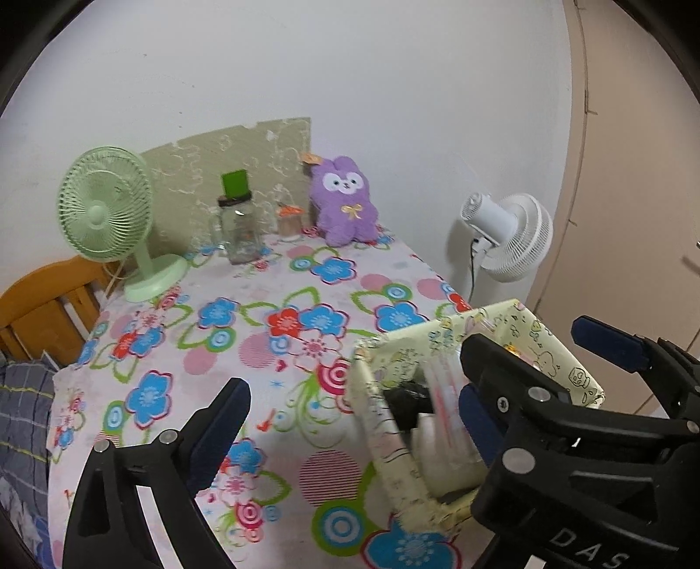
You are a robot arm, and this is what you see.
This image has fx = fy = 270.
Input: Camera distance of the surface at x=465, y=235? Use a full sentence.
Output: From the viewpoint of this photo, the surface at x=465, y=235 is 0.864 meters away.
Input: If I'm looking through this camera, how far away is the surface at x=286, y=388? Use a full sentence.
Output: The camera sees the surface at x=286, y=388 at a depth of 0.291 meters.
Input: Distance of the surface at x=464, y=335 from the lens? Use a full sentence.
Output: Measured from the camera, the surface at x=464, y=335 is 0.249 meters away.
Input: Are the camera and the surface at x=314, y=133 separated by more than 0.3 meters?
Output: yes
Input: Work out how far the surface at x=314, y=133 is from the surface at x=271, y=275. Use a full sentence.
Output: The direct distance between the surface at x=314, y=133 and the surface at x=271, y=275 works out to 0.356 meters.
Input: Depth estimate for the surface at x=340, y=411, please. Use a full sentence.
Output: In camera coordinates, the surface at x=340, y=411 has a depth of 0.271 meters.
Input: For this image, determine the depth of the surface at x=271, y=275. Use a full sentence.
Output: The estimated depth of the surface at x=271, y=275 from the camera is 0.478 meters.
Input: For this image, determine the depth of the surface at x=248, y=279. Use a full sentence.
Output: The surface at x=248, y=279 sits 0.470 meters from the camera.
